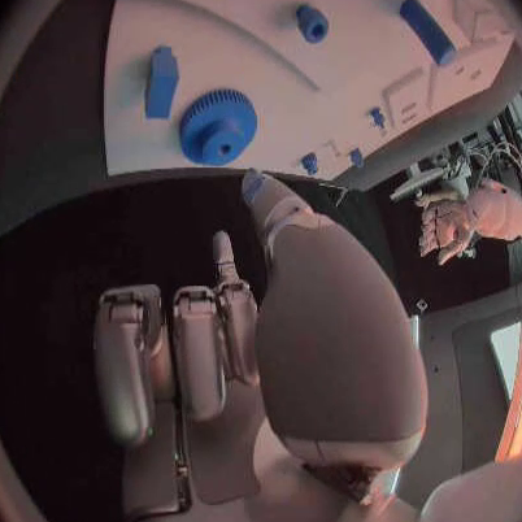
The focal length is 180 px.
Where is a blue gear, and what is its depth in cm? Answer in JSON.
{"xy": [220, 125], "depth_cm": 10.3}
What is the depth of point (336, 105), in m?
0.142
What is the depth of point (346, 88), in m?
0.121
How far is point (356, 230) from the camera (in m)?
1.340
